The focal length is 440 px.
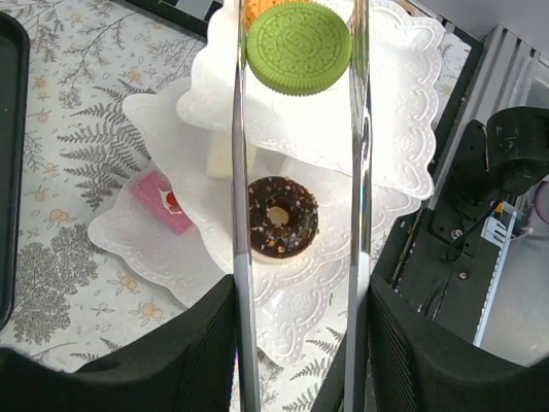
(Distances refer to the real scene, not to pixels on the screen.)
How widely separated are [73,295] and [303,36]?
1.267 feet

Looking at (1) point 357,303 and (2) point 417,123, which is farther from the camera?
(2) point 417,123

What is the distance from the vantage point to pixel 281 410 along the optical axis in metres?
0.446

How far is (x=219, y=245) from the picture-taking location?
1.100 ft

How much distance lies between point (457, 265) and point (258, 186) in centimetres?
33.0

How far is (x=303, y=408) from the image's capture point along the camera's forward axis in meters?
0.451

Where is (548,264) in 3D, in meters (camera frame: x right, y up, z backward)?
(0.386, -0.082, -0.587)

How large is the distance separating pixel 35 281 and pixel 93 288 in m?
0.051

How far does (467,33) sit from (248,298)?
0.776 metres

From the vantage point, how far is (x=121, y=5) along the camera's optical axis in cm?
56.0

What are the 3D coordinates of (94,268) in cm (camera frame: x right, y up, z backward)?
(-17.8, -6.2, -45.2)

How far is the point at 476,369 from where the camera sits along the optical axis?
0.066 meters

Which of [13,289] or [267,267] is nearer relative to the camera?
[267,267]

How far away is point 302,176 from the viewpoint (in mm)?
390

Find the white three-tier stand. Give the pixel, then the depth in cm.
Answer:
(403,101), 28.2 cm

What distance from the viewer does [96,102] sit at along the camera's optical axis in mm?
511

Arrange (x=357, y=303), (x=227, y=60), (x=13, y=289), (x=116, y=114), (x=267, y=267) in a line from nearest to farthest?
(x=357, y=303), (x=227, y=60), (x=267, y=267), (x=13, y=289), (x=116, y=114)

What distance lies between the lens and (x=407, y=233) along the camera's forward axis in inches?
21.89
